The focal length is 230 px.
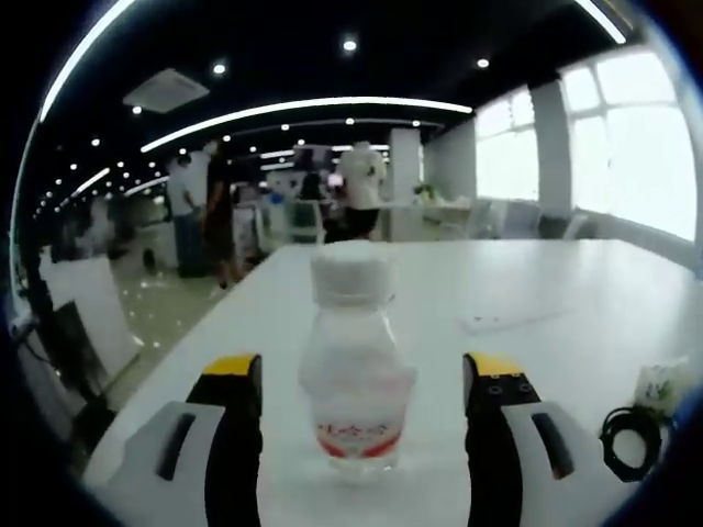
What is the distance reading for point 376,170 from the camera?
240.3 centimetres

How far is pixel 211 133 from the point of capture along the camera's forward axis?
3.852 m

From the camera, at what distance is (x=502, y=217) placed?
2066 millimetres

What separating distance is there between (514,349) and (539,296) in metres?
0.215

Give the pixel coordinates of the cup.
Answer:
(665, 384)

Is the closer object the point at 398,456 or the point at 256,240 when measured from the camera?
the point at 398,456

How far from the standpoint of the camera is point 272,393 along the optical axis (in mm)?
205

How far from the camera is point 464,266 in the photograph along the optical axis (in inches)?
23.45

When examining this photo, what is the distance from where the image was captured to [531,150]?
2.374 metres

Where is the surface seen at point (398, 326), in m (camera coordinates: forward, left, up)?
(0.336, -0.055, -0.103)

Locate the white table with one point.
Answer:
[571,329]

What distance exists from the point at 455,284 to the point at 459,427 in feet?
1.160

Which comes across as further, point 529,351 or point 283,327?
point 283,327

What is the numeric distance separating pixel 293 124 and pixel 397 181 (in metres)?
2.732

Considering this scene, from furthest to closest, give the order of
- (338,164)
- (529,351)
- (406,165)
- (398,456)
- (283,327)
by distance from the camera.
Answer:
(406,165), (338,164), (283,327), (529,351), (398,456)

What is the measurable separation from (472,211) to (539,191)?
1151 mm

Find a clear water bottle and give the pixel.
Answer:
(353,374)

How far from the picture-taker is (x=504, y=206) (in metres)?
2.030

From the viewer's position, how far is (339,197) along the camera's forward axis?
2496 mm

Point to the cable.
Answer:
(626,440)

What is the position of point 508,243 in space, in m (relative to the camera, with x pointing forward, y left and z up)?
(0.861, -0.631, 0.063)
